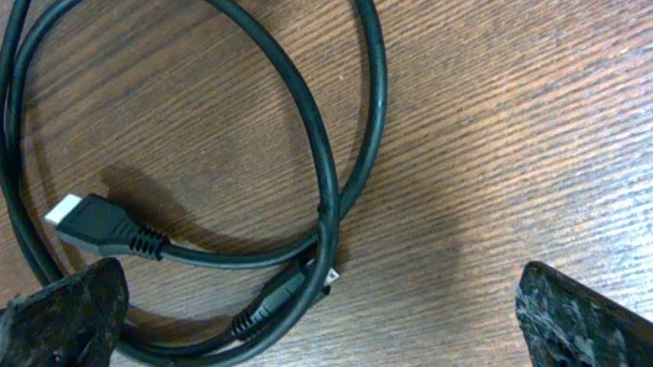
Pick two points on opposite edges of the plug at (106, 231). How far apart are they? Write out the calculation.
Actual size ≈ 1.9 cm
Endpoints: (98, 252), (116, 206)
Apparent size = √((116 − 98)² + (252 − 206)²) = 49 px
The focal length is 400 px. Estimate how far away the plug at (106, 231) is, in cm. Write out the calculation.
Depth = focal length × actual size ÷ apparent size = 400 × 1.9 ÷ 49 = 15.5 cm
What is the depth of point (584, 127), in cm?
11.1
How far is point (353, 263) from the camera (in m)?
0.138
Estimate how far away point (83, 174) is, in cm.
18.3
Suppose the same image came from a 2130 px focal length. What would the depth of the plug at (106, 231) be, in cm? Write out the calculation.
Depth = focal length × actual size ÷ apparent size = 2130 × 1.9 ÷ 49 = 82.6 cm
